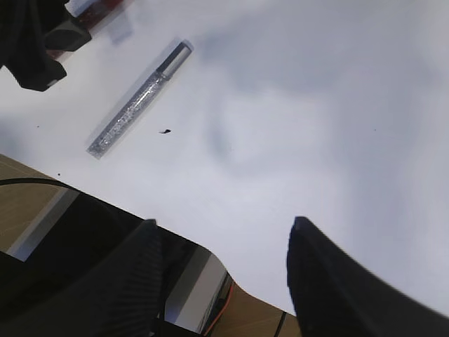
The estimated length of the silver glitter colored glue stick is 128 millimeters.
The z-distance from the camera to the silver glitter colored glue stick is 294 millimeters.
